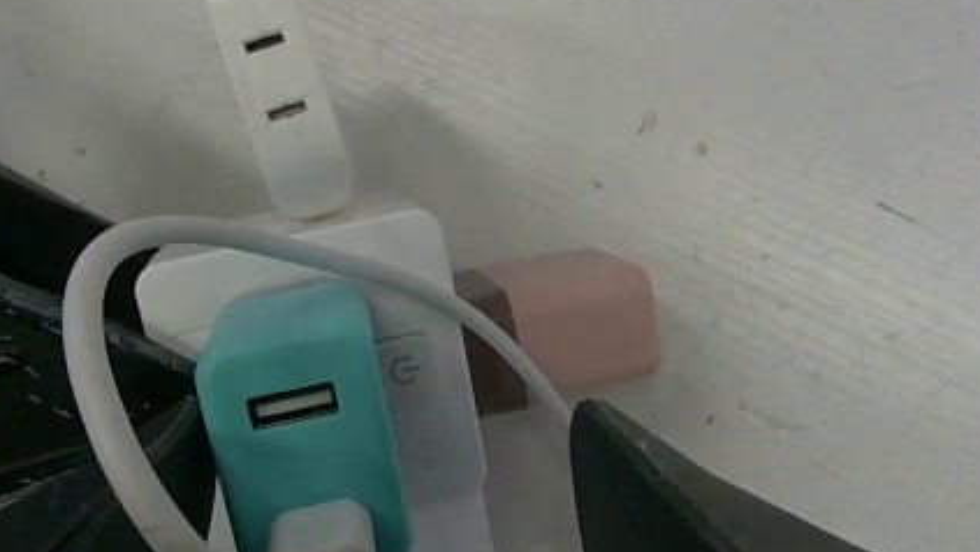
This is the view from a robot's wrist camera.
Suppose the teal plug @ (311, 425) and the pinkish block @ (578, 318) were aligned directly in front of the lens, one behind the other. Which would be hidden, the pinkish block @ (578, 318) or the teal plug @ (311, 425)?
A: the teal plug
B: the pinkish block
B

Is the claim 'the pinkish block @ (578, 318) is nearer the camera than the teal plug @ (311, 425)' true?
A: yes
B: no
B

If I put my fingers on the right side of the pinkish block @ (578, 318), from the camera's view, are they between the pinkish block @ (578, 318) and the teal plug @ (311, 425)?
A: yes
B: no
B

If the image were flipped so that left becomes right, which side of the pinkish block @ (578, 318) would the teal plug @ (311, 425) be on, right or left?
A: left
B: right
B

